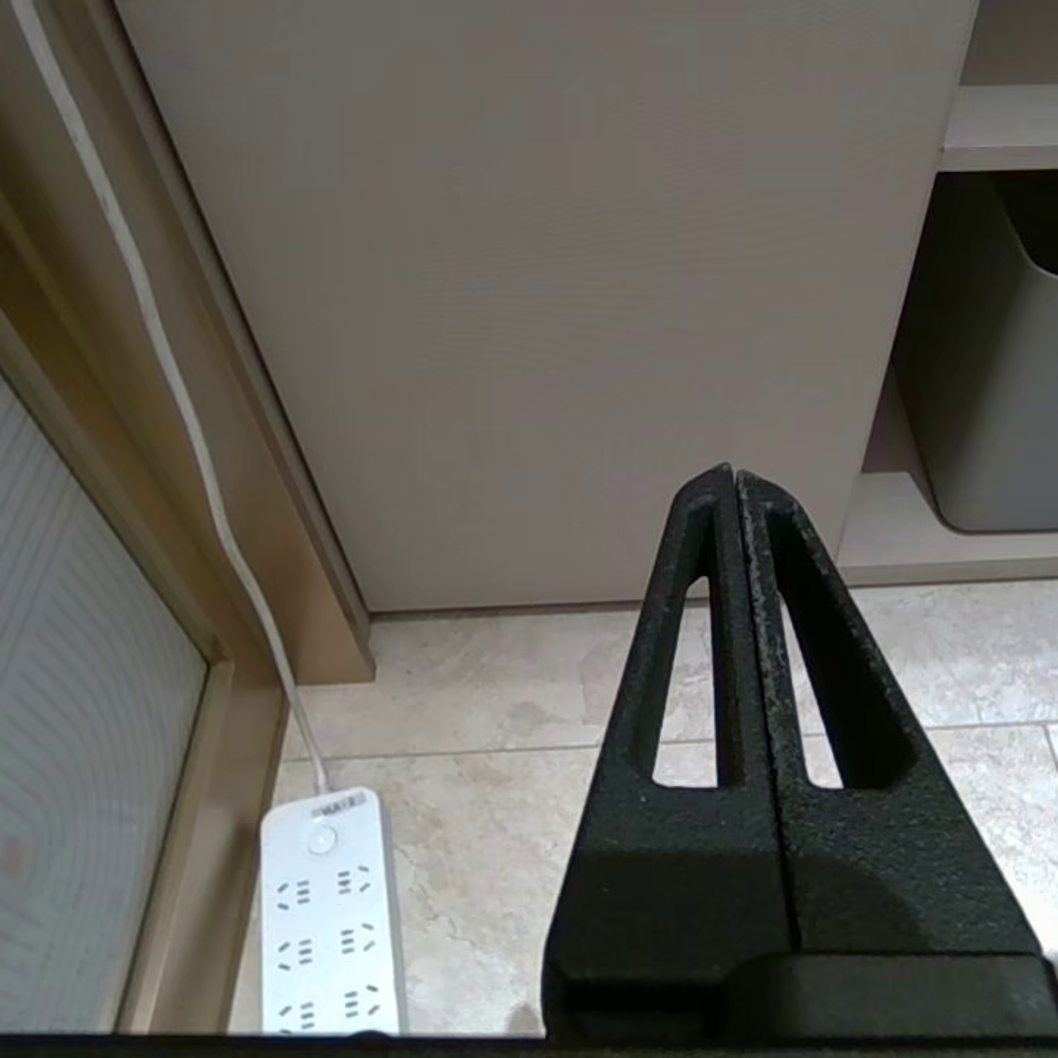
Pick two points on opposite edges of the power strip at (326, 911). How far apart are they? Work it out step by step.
Real size ≈ 9.5 cm
Edge pixels: (262, 912), (394, 910)
Apparent size = √((394 − 262)² + (912 − 910)²) = 132 px
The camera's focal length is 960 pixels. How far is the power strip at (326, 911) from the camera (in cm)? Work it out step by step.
Depth = focal length × real size / apparent size = 960 × 9.5 / 132 = 69.1 cm
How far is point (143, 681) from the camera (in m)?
0.586
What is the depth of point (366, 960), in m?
0.662
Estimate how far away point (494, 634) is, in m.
0.847
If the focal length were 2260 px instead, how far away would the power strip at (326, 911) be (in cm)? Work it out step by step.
Depth = focal length × real size / apparent size = 2260 × 9.5 / 132 = 162.7 cm
